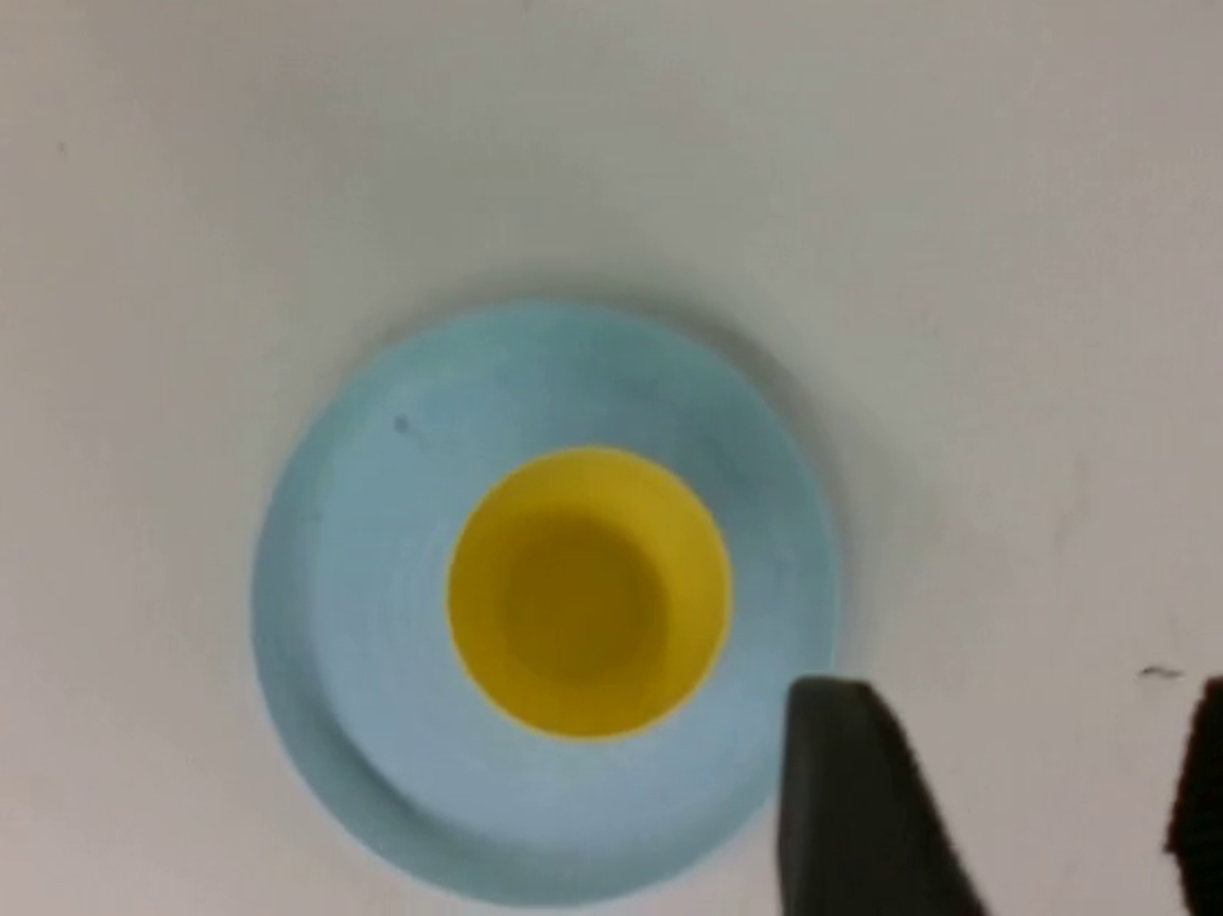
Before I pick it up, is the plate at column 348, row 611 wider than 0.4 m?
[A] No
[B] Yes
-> [A]
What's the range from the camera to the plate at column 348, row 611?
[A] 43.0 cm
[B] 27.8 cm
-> [A]
